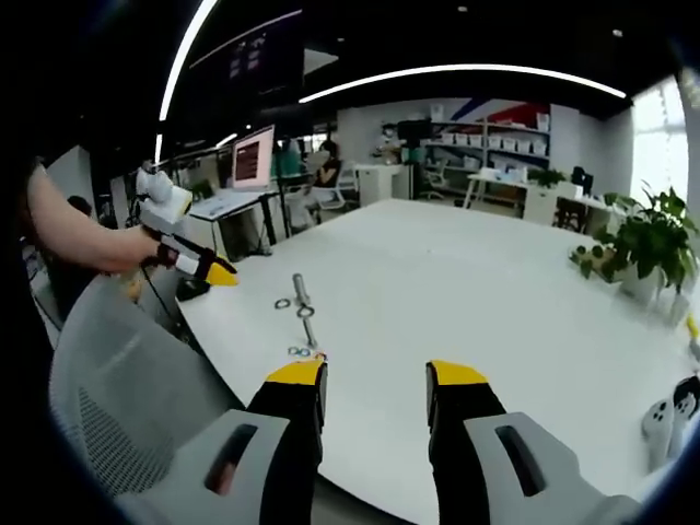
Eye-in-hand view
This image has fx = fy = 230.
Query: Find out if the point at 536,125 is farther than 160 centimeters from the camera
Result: Yes
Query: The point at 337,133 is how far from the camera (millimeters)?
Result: Maybe 5676 millimeters.
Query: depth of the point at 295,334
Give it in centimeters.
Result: The point at 295,334 sits about 38.5 centimeters away.
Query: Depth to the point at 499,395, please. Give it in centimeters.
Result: Depth: 24.1 centimeters.
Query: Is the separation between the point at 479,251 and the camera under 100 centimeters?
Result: Yes
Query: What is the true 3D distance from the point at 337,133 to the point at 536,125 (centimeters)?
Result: I get 505.7 centimeters.
